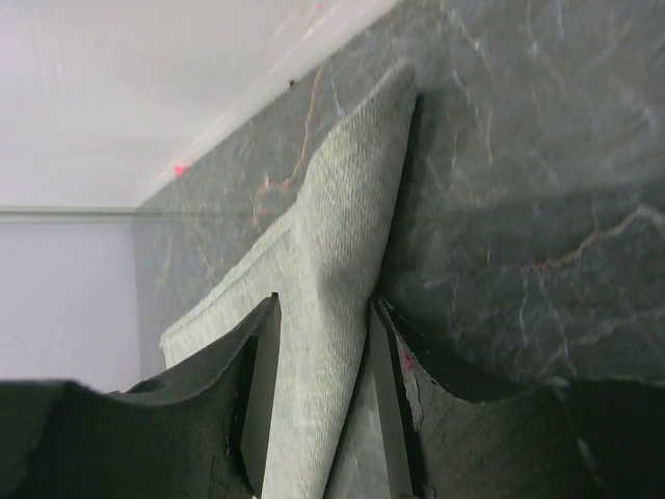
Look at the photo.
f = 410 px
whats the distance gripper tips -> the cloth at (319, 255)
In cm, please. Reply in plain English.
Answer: The gap is 1.9 centimetres.
